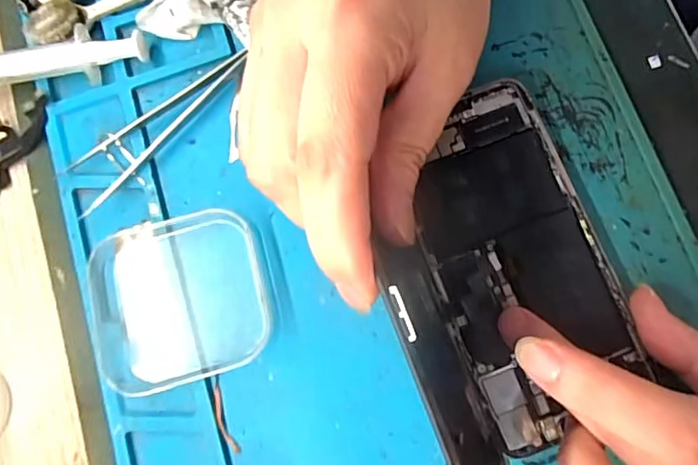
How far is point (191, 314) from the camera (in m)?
0.204
